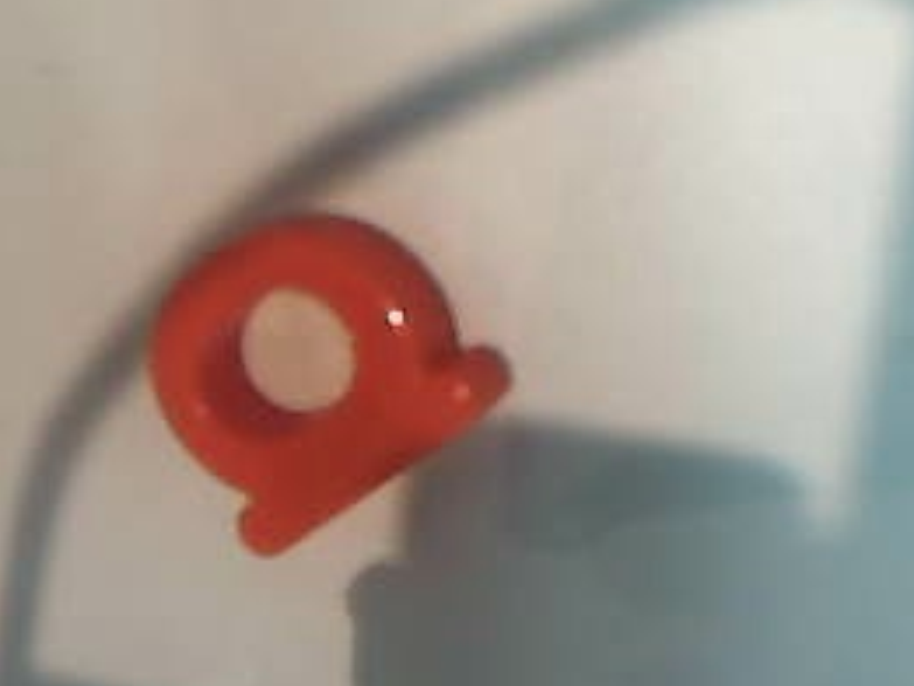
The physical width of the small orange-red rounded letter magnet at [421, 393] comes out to 23 mm.
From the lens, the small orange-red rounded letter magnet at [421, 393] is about 112 mm away.
